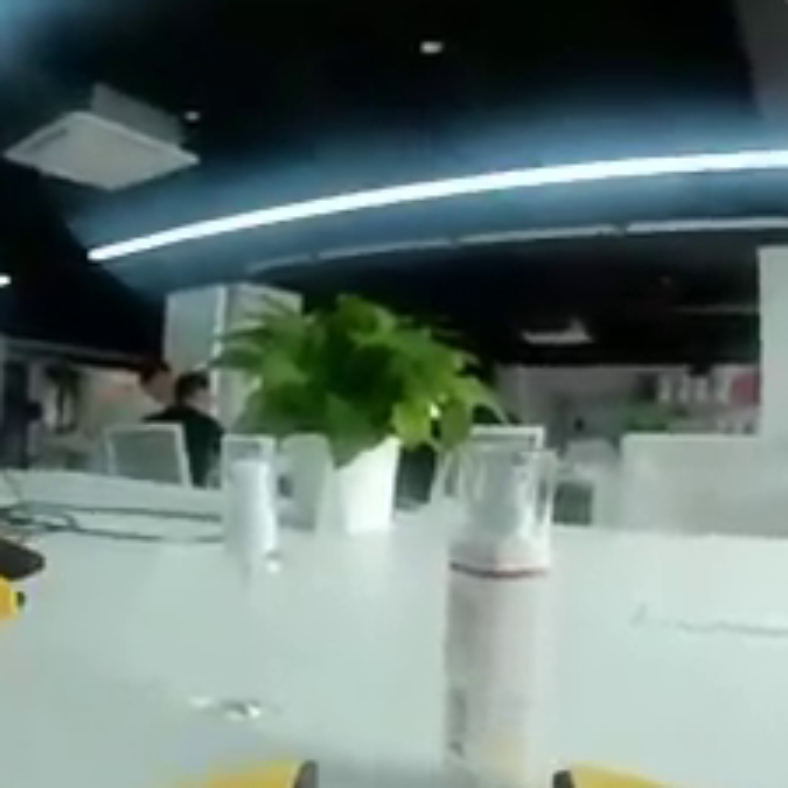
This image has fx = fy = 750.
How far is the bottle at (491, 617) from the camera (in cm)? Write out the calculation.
Physical span ≈ 3.5 cm
Opposite edges: (446, 617), (551, 619)
Span in pixels = √((551 − 446)² + (619 − 617)²) = 105 px
Depth = focal length × physical span / span in pixels = 750 × 3.5 / 105 = 25.0 cm
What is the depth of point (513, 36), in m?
2.85
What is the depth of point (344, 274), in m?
5.18
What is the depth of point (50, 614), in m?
0.41
